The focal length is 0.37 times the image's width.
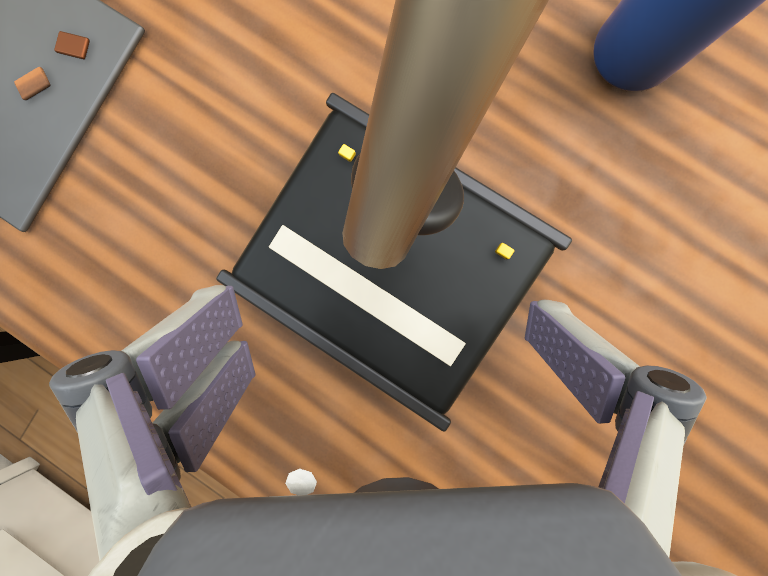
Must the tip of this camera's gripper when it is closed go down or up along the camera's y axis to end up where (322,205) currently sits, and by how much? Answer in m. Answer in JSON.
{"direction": "up", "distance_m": 0.062}

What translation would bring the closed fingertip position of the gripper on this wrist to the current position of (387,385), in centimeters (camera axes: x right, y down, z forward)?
(0.1, 3.7, 3.8)

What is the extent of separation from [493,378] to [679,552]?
0.550 ft

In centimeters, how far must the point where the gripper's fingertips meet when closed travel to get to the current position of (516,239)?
8.8

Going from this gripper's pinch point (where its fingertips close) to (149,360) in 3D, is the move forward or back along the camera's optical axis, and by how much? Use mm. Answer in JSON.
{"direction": "back", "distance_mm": 52}

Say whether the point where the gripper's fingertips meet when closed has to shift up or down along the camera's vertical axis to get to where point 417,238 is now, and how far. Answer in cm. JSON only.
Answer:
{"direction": "up", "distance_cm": 4.3}

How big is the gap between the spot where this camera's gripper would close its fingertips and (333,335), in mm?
50

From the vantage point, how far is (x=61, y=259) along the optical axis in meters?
0.236

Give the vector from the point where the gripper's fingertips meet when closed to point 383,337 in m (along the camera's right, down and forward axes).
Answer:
(-0.001, 0.011, 0.038)

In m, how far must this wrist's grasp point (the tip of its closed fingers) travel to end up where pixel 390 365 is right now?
0.046

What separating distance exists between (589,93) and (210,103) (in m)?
0.270

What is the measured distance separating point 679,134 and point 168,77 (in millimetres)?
365

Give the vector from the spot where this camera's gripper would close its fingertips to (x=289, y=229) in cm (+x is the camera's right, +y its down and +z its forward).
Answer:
(-5.4, -4.9, 4.0)

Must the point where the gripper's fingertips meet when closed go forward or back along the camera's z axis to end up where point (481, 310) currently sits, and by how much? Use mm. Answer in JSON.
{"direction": "forward", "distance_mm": 35}

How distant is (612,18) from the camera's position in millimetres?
189

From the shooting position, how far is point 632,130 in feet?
0.686

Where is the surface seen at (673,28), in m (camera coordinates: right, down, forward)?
(0.151, -0.136, 0.161)

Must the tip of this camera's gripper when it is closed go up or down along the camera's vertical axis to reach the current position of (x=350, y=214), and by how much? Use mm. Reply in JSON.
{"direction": "up", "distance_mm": 37}

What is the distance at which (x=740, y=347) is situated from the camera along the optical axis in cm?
20.5

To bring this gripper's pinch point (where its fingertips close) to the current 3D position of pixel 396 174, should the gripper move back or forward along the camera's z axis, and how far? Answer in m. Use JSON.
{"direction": "back", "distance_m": 0.067}
